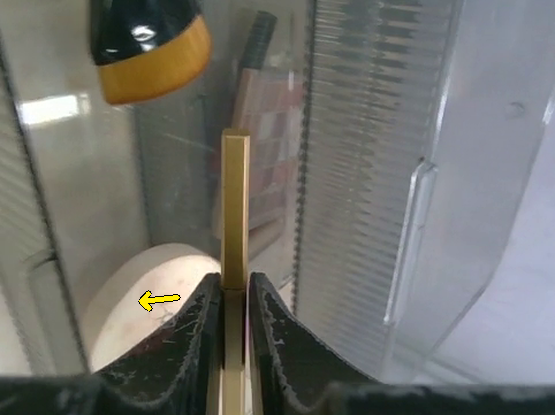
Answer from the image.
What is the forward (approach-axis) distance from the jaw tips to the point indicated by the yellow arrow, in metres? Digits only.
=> 0.027
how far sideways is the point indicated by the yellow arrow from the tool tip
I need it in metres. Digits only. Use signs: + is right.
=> -0.042
